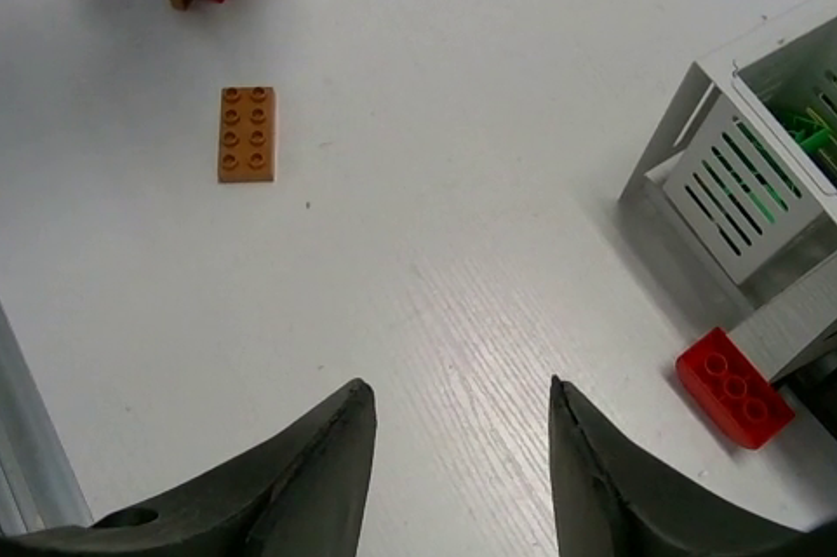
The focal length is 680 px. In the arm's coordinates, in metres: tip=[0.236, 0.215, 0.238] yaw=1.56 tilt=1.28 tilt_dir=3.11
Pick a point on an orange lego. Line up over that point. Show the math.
Orange lego: at (247, 126)
Where the gripper would land: (435, 516)
Error right in the image: about -0.125 m
Error up in the image: about 0.226 m
Image right, in the arm's axes = (cos(yaw), sin(yaw)) = (cos(1.56), sin(1.56)) = (0.011, 1.000)
Image up, in the arm's axes = (-sin(yaw), cos(yaw)) = (-1.000, 0.011)
Move = error right * image right + error up * image up = -0.125 * (0.011, 1.000) + 0.226 * (-1.000, 0.011) = (-0.227, -0.123) m
Goal = tip + move = (0.236, 0.215) + (-0.227, -0.123) = (0.009, 0.092) m
Length of the move = sqrt((-0.227)^2 + (-0.123)^2) = 0.258 m
Lined up already (within 0.02 m)? 0.258 >= 0.02, so no
